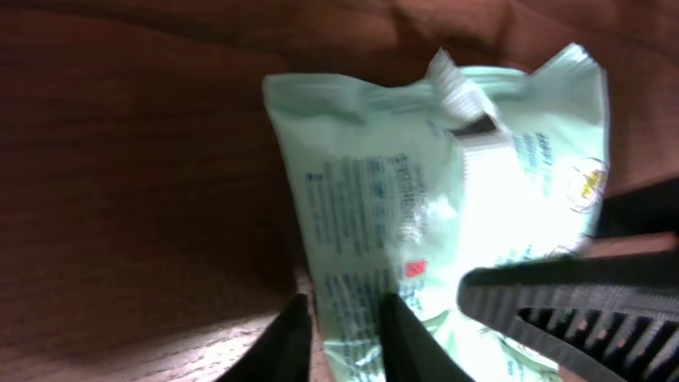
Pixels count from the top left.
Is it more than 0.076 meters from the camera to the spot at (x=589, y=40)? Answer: yes
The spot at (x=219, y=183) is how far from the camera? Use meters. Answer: 0.085
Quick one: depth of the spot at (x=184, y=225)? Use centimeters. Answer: 8.3
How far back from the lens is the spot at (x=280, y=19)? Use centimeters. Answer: 8.2
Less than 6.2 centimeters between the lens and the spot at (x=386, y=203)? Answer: no
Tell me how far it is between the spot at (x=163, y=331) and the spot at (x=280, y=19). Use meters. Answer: 0.083
